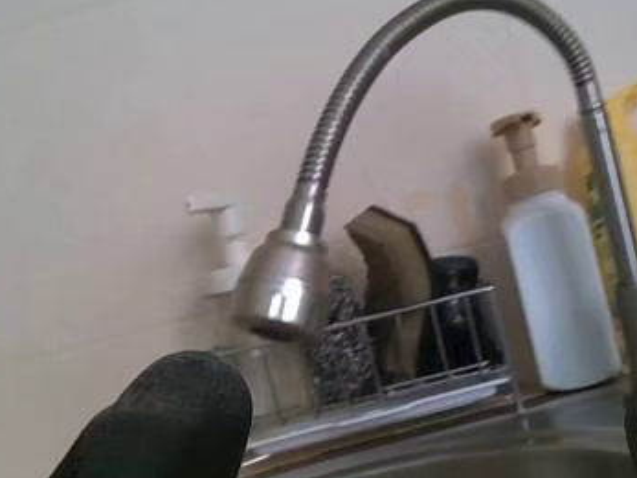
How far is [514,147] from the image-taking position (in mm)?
504

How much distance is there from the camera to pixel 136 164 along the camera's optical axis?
0.570 m

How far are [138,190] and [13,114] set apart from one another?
10.6 centimetres

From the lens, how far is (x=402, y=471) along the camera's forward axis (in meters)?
0.449

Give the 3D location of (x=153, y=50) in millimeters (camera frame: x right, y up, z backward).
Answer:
(-118, 135, -571)

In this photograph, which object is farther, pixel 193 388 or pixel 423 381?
pixel 423 381

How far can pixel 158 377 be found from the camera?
92 millimetres

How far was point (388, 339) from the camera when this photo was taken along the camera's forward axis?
485 millimetres

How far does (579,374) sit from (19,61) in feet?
1.495

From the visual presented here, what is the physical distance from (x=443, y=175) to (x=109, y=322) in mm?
270

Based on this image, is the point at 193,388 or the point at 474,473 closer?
the point at 193,388

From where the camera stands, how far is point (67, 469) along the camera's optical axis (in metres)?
0.072

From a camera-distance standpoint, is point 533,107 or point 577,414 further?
point 533,107

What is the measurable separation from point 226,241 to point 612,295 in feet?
0.844

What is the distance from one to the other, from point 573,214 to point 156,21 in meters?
0.328

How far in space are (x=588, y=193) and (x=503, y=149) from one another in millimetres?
76

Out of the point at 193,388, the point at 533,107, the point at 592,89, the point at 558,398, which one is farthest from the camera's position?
the point at 533,107

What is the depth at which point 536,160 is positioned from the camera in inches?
19.87

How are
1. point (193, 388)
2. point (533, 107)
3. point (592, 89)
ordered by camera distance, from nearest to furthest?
1. point (193, 388)
2. point (592, 89)
3. point (533, 107)

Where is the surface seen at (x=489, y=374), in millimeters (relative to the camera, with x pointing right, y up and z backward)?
(112, -88, -478)

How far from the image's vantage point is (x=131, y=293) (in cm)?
56.9

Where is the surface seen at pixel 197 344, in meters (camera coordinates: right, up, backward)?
(-0.089, -0.079, -0.565)

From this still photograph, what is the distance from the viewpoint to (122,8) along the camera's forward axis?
0.574m
